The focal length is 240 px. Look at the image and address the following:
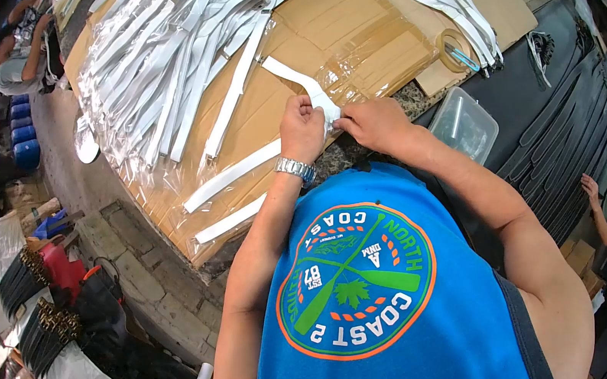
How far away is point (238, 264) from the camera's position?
319 mm

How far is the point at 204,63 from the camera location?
403 millimetres

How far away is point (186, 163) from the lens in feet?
1.600

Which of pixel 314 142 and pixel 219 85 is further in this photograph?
pixel 219 85

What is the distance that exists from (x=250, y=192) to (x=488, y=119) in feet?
1.843

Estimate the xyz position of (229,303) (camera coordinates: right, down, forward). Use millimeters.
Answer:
(-109, 163, 300)

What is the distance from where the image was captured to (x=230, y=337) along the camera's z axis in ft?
0.815

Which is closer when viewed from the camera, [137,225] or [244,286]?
[244,286]

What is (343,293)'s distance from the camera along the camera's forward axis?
0.206 m

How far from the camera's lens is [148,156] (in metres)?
0.457

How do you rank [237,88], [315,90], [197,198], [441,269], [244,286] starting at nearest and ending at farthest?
[441,269] → [244,286] → [315,90] → [237,88] → [197,198]

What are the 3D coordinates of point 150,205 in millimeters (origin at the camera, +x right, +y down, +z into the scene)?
(-402, 34, 521)

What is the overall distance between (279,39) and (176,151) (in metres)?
0.319

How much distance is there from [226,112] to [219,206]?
207mm

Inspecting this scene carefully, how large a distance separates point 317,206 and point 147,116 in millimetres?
425

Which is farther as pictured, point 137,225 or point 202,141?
point 137,225

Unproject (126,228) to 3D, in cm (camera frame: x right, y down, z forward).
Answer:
(-123.1, 23.8, 127.1)

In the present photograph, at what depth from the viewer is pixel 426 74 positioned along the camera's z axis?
400 millimetres

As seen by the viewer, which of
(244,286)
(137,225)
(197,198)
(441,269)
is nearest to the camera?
(441,269)

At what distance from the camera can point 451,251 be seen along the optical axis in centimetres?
19.0

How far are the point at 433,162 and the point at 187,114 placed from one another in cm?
47.4

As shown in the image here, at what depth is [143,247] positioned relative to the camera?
1.311 m

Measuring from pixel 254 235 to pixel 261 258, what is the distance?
1.37 inches
